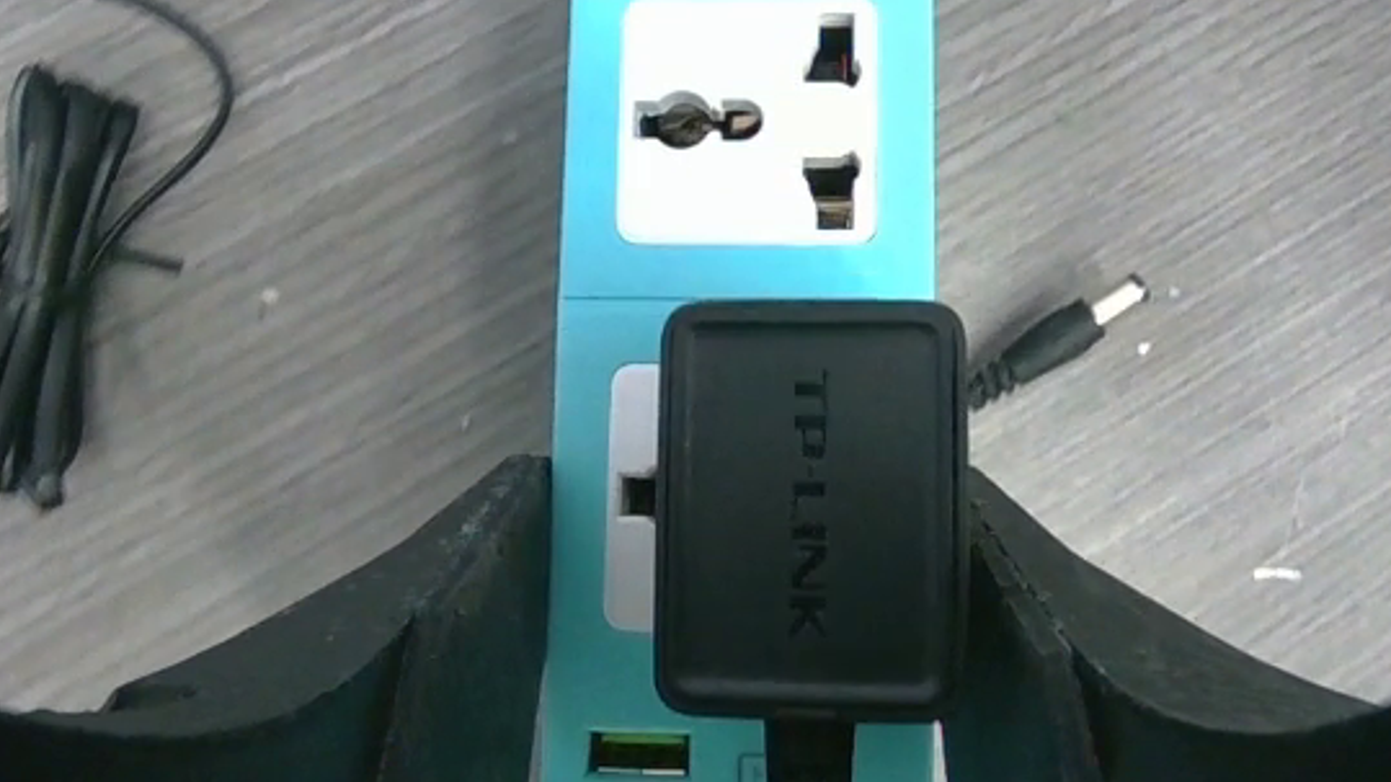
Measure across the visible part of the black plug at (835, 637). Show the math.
True size ≈ 3.0 cm
Endpoints: (656, 637), (963, 637)
Size in pixels = 963 - 656 = 307 px
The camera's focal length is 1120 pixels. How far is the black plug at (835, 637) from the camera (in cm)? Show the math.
Depth = focal length * true size / size in pixels = 1120 * 3.0 / 307 = 10.9 cm
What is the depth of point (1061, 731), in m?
0.08
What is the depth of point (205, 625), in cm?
17.3
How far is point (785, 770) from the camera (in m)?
0.12
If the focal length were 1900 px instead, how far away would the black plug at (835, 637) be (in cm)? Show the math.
Depth = focal length * true size / size in pixels = 1900 * 3.0 / 307 = 18.6 cm
